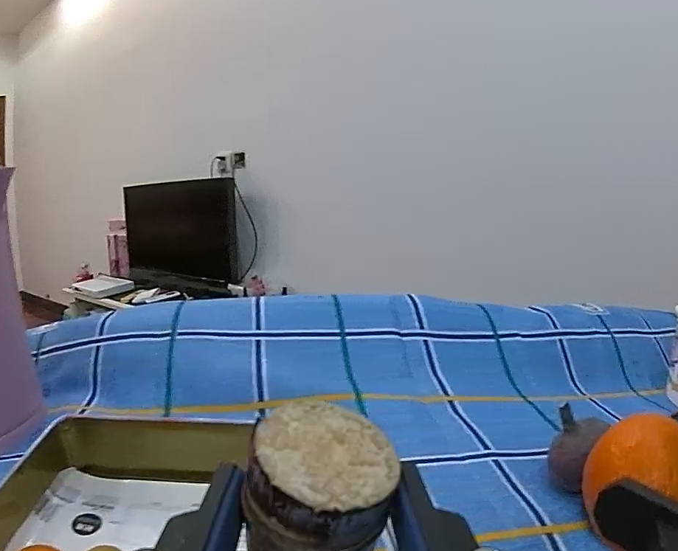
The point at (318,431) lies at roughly 10.7 cm from the camera.
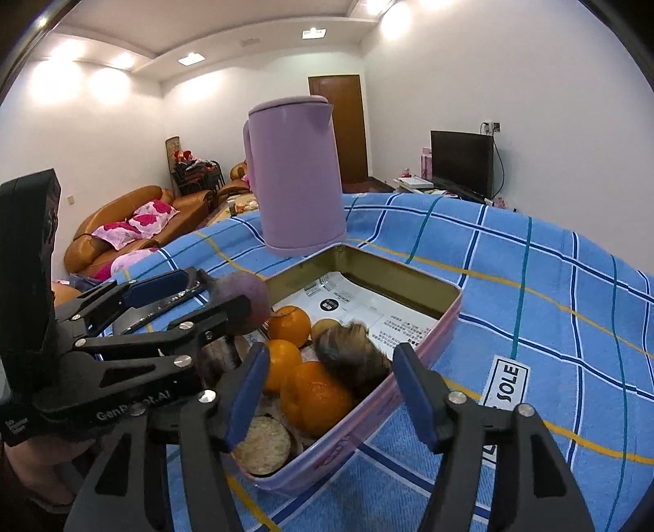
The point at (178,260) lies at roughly 35.9 cm from the camera.
